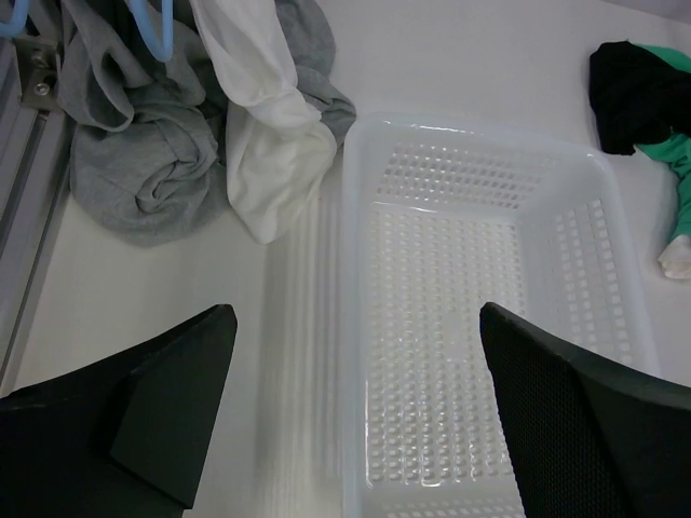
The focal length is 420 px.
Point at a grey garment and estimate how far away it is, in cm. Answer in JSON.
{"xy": [147, 173], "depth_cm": 34.6}
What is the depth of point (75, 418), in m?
0.068
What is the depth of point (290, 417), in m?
0.364
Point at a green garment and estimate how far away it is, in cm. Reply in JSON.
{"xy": [673, 151], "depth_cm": 54.0}
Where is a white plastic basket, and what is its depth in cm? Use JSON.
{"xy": [469, 215], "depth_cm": 45.9}
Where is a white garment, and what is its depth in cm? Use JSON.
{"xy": [675, 259], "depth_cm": 49.0}
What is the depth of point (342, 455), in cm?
26.5
